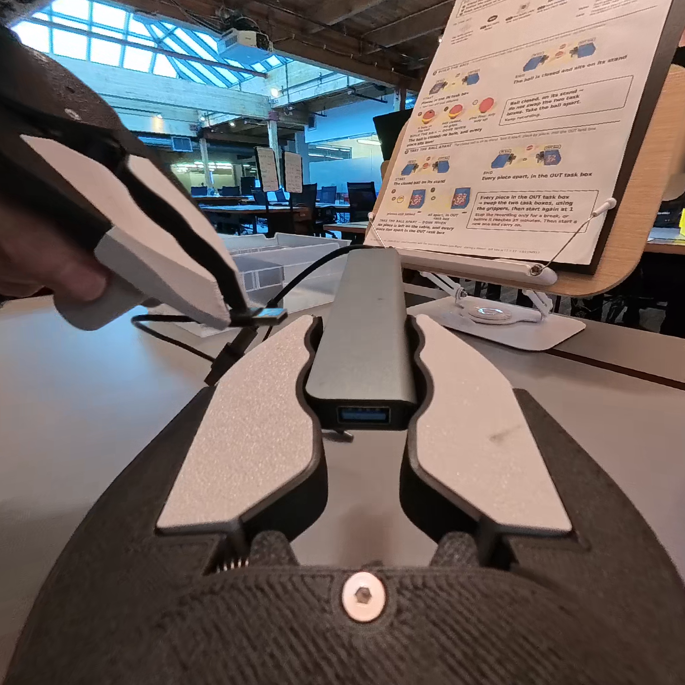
1. Is the separation between point 320,409 and the camera under 4 cm? Write 1 for yes and 0 for no.
0
2. Which would the camera see as farther away: point 596,263 or point 515,175? Use a full sentence.
Checking point 596,263 against point 515,175, the farther from the camera turns out to be point 515,175.
3. Find the distance between point 509,368 and the camera. Use a full sentence.
From the lens, point 509,368 is about 38.3 cm away.
4. Point 290,173 vs point 149,632: is the first one farther from the camera? Write 1 for yes and 0 for no.
1
5. does the camera sit more than 54 cm from point 661,242
Write 1 for yes and 0 for no.
1
6. distance point 149,632 and point 509,368
Use a full sentence.
As the crow flies, point 149,632 to point 509,368 is 39.3 cm.
